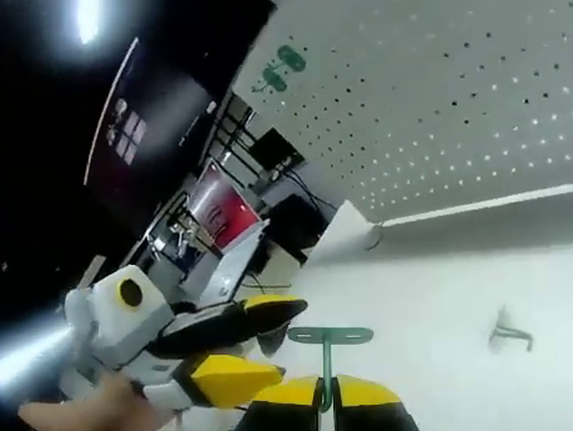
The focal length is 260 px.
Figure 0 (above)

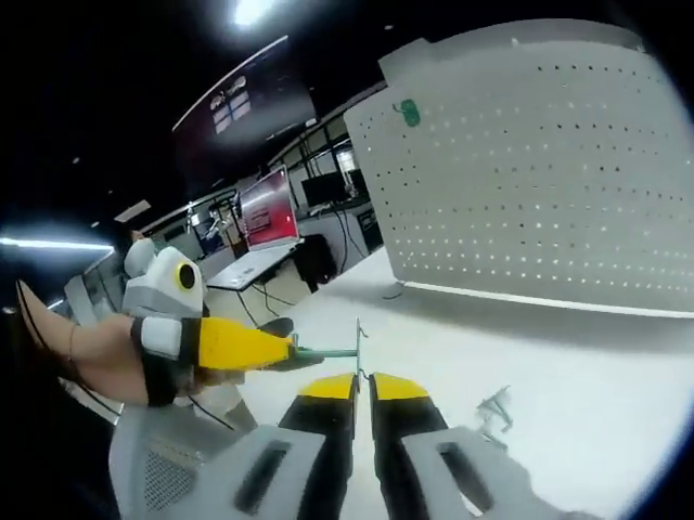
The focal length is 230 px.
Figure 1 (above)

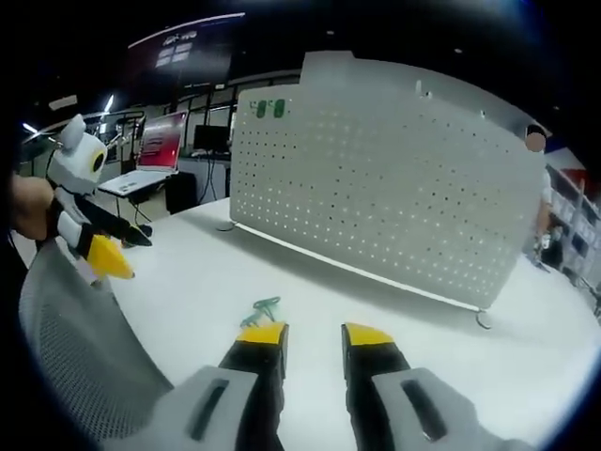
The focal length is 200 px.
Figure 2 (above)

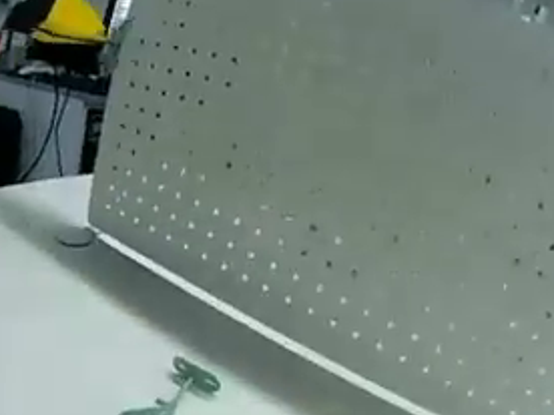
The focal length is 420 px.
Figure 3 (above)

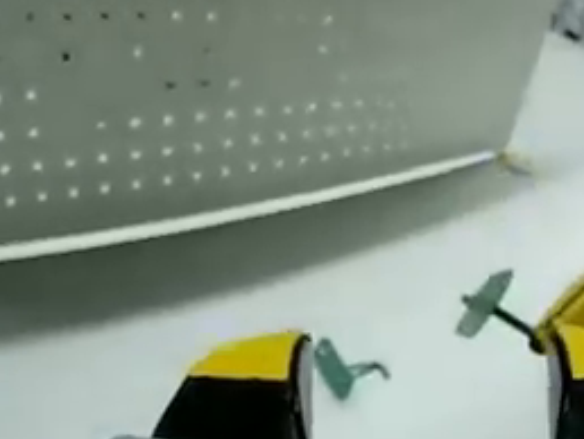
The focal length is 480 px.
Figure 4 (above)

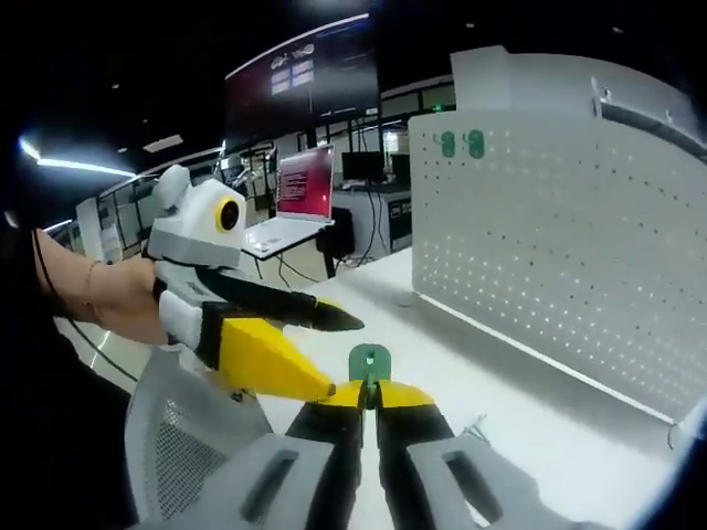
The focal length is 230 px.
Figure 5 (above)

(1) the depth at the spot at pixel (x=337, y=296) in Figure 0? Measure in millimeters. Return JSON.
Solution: {"result_mm": 433}
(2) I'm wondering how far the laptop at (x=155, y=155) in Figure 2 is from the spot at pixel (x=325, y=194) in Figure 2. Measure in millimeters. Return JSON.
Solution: {"result_mm": 752}
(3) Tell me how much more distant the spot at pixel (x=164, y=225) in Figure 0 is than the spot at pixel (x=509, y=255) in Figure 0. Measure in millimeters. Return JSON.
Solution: {"result_mm": 5317}
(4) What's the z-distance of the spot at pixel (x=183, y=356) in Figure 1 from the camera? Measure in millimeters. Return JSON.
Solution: {"result_mm": 100}
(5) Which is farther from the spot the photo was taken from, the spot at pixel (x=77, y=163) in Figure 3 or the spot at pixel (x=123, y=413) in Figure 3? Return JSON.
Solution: {"result": "spot at pixel (x=77, y=163) in Figure 3"}
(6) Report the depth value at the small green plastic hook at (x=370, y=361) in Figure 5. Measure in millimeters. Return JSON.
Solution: {"result_mm": 134}
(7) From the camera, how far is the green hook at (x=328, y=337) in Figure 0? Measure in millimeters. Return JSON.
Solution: {"result_mm": 122}
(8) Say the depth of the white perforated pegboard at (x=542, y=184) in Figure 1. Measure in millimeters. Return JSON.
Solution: {"result_mm": 208}
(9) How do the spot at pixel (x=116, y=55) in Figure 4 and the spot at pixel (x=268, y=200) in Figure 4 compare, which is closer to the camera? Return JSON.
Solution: {"result": "spot at pixel (x=116, y=55) in Figure 4"}
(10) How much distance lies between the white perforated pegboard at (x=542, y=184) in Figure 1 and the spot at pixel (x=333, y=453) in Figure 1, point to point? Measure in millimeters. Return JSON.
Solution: {"result_mm": 325}
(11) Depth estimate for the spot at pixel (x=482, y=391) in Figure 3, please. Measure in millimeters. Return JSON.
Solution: {"result_mm": 340}
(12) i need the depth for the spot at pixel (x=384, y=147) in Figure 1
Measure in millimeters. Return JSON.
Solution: {"result_mm": 352}
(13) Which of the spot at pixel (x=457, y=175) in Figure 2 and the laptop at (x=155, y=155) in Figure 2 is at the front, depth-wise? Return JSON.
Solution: {"result": "spot at pixel (x=457, y=175) in Figure 2"}
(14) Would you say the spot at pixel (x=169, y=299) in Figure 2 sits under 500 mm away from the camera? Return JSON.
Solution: {"result": true}
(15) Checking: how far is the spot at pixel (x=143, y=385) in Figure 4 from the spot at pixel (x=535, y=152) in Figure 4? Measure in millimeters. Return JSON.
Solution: {"result_mm": 608}
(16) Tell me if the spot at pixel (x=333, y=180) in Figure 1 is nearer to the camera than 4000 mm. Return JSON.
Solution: {"result": true}
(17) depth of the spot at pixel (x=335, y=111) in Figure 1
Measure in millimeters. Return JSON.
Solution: {"result_mm": 3650}
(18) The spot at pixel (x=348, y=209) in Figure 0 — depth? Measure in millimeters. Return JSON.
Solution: {"result_mm": 672}
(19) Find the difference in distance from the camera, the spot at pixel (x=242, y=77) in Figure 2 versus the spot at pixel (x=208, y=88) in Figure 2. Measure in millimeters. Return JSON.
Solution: {"result_mm": 2803}
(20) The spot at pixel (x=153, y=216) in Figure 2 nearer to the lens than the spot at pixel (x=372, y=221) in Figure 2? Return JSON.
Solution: {"result": false}
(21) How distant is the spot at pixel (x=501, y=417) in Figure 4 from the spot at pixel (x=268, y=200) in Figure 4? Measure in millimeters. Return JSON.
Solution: {"result_mm": 270}
